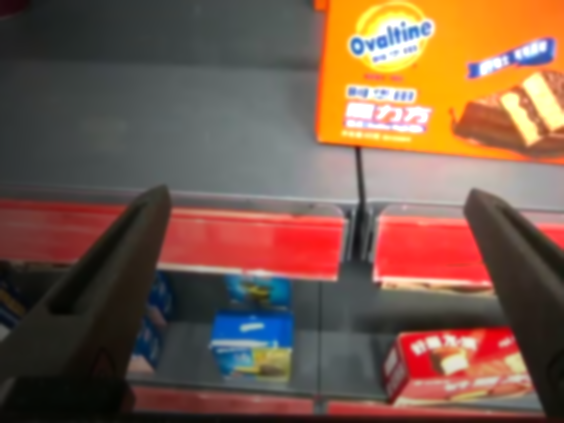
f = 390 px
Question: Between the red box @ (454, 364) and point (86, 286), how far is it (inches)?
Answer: 18.9

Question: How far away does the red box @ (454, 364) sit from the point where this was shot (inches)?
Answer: 18.0

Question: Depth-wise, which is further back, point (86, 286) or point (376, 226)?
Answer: point (376, 226)

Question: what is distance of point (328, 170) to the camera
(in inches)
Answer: 9.2

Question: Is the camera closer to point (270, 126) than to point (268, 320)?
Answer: yes

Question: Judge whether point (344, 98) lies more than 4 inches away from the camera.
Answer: yes

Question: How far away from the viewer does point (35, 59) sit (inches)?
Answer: 13.1

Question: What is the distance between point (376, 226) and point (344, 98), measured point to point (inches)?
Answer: 2.9

